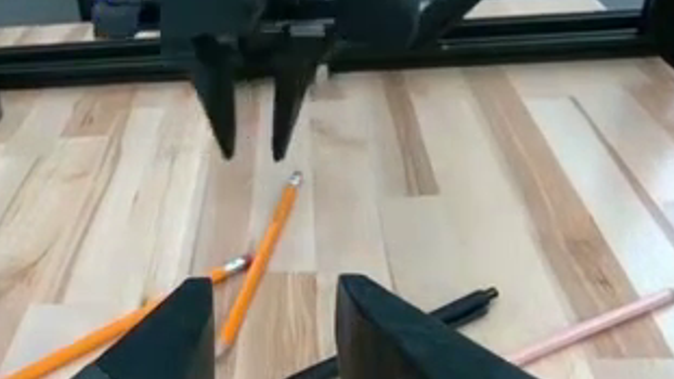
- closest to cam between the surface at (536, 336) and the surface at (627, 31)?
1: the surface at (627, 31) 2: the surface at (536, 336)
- 2
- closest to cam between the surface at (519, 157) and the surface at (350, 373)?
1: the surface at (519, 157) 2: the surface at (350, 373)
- 2
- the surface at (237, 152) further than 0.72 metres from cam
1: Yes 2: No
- 2
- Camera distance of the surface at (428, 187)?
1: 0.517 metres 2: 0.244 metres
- 1
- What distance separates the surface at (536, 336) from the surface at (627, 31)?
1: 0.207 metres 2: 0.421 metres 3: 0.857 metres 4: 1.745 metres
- 2
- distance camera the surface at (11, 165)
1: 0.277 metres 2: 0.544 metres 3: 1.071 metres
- 2
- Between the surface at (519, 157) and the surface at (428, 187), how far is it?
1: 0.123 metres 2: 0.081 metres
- 2
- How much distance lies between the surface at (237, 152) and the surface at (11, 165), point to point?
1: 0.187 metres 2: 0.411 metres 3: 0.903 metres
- 1
